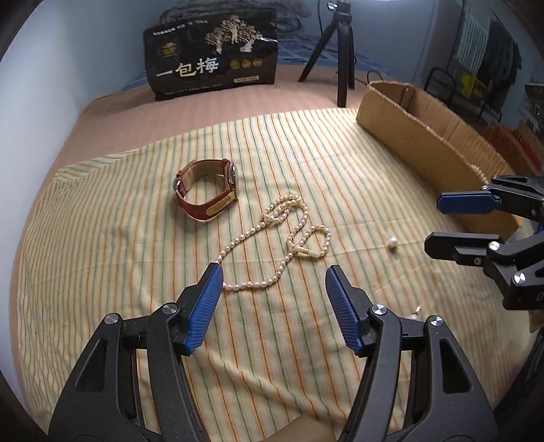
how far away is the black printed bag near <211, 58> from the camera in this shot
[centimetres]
It's 27.9 centimeters away.
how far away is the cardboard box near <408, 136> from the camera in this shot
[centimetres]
It's 19.1 centimeters away.
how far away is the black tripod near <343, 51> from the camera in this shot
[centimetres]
It's 25.5 centimeters away.
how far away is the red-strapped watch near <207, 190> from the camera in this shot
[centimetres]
It's 18.4 centimeters away.
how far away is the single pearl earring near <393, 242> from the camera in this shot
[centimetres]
It's 15.2 centimeters away.
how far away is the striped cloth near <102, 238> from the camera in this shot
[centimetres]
It's 14.6 centimeters away.
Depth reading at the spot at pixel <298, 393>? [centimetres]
Maybe 9.6 centimeters.
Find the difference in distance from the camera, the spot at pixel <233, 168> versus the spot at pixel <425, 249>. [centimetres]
It's 6.6 centimeters farther away.
